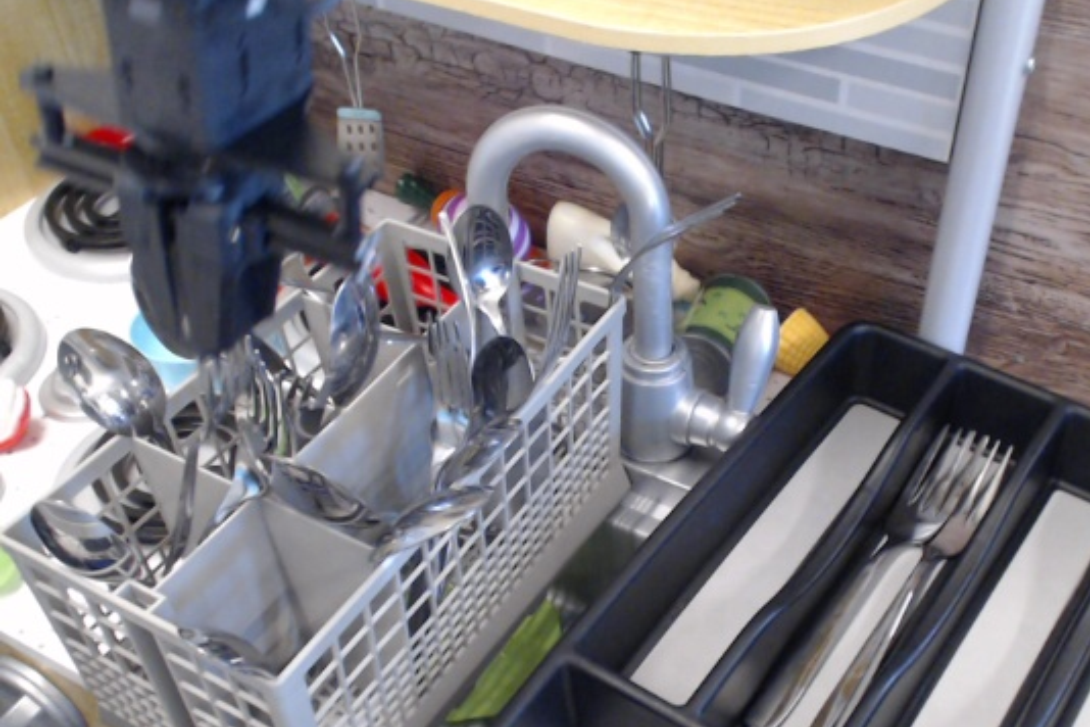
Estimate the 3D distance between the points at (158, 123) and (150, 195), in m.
0.02
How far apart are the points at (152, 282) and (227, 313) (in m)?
0.02
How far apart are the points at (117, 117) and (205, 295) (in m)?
0.05
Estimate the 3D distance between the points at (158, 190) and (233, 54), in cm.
4.5
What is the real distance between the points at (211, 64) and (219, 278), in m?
0.06
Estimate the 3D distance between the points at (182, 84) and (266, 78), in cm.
2.6
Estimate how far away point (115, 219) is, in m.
0.33
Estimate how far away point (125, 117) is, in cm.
31.1
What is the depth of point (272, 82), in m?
0.32
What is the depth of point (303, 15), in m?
0.32
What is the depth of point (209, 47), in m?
0.29
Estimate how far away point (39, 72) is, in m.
0.33
